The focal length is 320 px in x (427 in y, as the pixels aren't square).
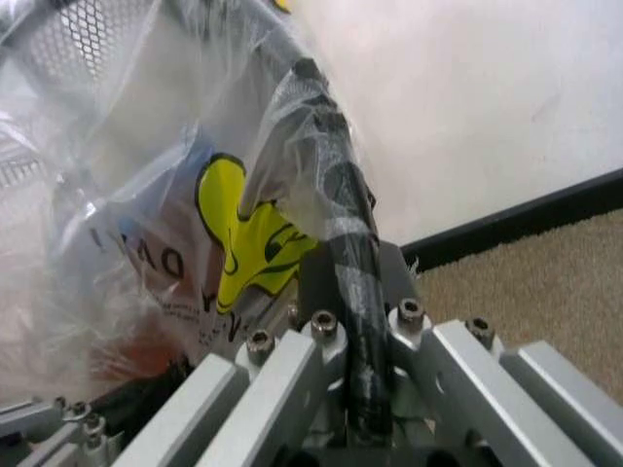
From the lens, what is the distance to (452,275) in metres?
0.49

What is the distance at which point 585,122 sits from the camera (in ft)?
1.27

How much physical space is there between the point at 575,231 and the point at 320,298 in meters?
0.52

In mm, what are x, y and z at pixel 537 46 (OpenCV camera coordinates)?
(256, -159, 347)

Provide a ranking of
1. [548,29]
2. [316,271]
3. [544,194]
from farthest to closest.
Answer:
[544,194] > [548,29] > [316,271]

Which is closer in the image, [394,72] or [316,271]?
[316,271]

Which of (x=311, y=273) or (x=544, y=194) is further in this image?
(x=544, y=194)

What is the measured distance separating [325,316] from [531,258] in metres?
0.49

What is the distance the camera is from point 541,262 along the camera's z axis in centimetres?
44.7

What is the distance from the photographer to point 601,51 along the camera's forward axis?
0.35 m

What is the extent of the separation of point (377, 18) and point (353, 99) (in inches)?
2.80

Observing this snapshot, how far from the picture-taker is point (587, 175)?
1.396ft

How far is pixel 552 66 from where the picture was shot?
0.36 m

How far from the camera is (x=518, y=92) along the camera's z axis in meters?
0.37

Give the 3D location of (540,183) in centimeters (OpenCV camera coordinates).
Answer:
(32.4, -5.5, 43.4)

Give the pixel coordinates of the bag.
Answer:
[174,243]

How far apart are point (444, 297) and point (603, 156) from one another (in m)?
0.24

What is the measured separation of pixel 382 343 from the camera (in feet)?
0.29
